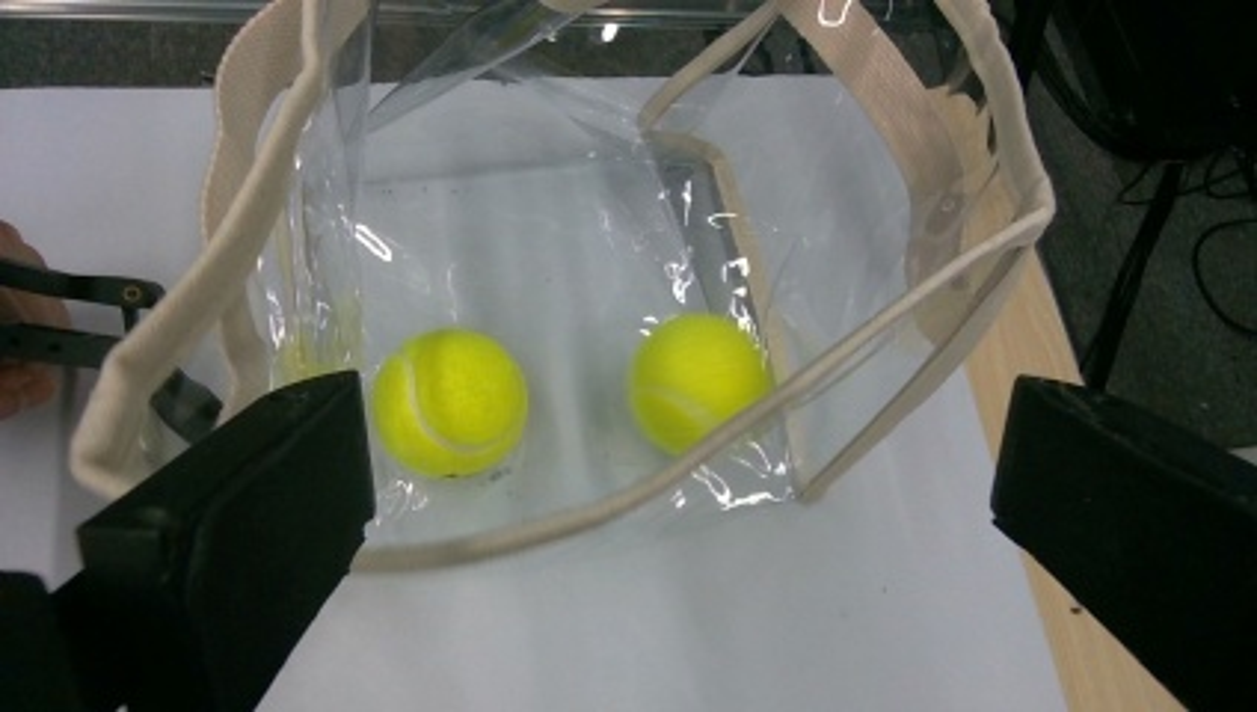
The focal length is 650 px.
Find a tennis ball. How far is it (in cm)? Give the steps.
Position in the image: (452, 390)
Edges: (449, 330), (449, 476)
Span in the image = 476 - 330 = 146 px
Real span: about 6.2 cm
Depth = focal length * real span / span in the image = 650 * 6.2 / 146 = 27.6 cm
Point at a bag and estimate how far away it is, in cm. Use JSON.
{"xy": [544, 209], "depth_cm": 36.4}
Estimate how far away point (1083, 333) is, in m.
1.208
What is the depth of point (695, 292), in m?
0.365
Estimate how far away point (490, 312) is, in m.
0.342
